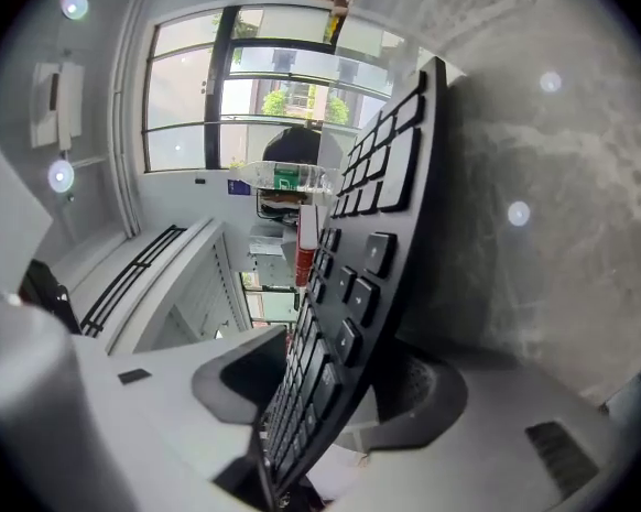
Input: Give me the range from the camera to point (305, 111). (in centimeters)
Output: 242.0 centimeters
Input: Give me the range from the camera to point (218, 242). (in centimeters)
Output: 342.5 centimeters
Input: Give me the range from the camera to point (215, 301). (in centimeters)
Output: 356.7 centimeters
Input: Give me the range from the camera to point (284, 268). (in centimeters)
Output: 353.2 centimeters
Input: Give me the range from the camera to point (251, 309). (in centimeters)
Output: 502.3 centimeters
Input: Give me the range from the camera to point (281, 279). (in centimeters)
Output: 370.9 centimeters
